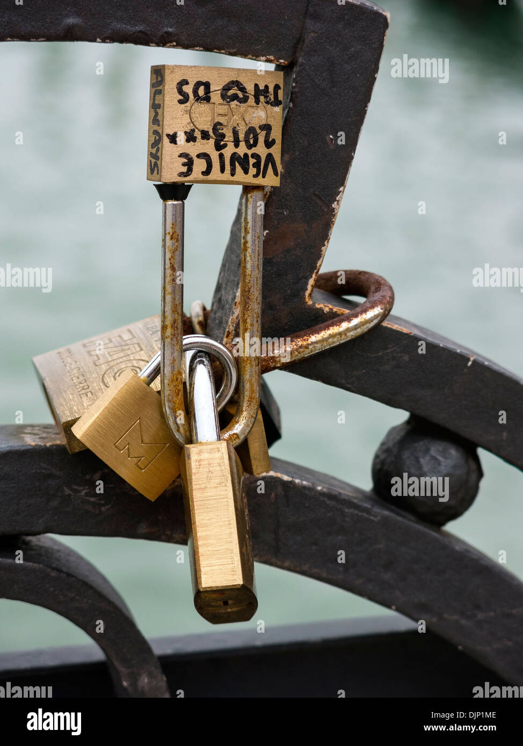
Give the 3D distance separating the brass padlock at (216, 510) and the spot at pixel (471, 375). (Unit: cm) About 13.8 centimetres.
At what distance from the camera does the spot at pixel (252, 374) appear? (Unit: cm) It's roughly 37.5 centimetres from the lens.
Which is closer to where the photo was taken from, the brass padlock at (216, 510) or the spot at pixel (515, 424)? the brass padlock at (216, 510)
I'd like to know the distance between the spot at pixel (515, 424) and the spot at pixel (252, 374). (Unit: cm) approx 12.4 centimetres
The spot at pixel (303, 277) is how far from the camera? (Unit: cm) I'd estimate 40.4 centimetres.
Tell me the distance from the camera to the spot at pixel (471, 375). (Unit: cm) About 43.6 centimetres from the camera.
